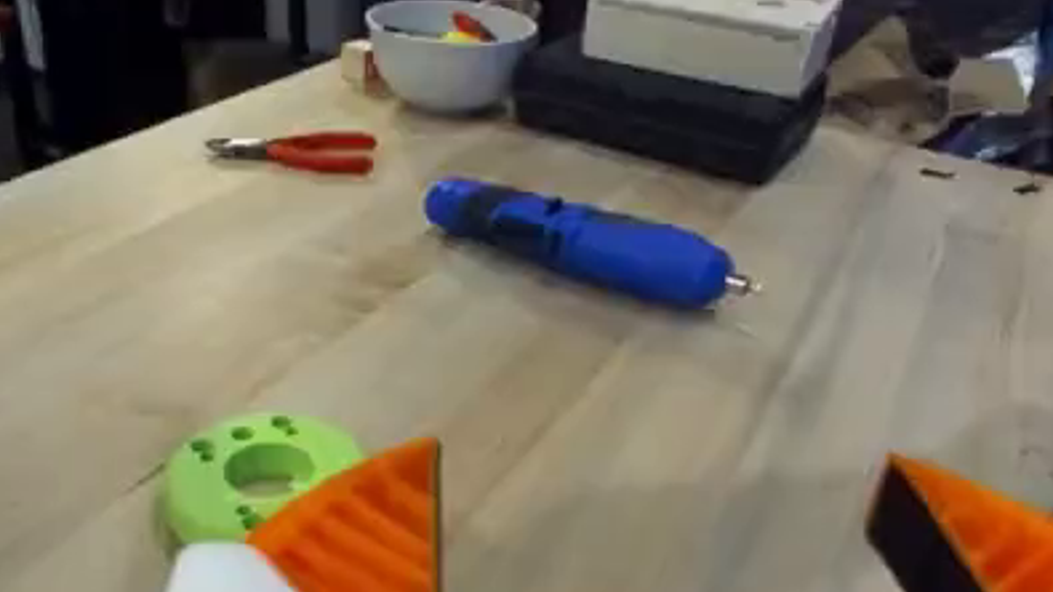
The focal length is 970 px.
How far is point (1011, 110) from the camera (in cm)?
145.7
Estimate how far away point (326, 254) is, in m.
0.639
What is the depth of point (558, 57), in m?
0.832
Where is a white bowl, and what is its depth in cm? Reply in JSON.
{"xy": [446, 76], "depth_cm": 82.9}
